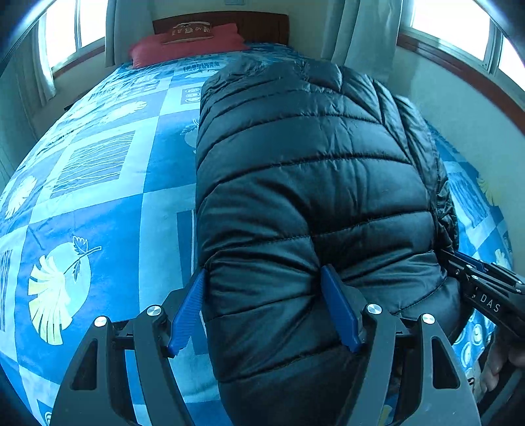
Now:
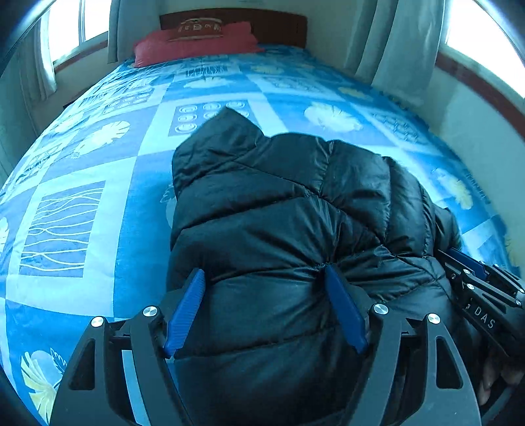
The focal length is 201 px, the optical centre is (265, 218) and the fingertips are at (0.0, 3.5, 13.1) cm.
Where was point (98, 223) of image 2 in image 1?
[132, 150]
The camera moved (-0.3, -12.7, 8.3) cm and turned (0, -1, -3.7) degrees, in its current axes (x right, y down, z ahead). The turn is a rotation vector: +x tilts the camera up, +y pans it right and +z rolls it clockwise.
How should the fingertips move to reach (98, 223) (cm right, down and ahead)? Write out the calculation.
In image 1: (132, 150)
Lens distortion: too large to triangulate
Depth ~ 17.6 cm
Right of the camera ~ -19.6 cm
Down from the camera ~ 0.6 cm
Offset = (right, down, depth) - fingertips = (-19.6, 0.6, 17.6) - (0.0, 3.5, 13.1) = (-19.6, -2.9, 4.5) cm
Between the fingers? no
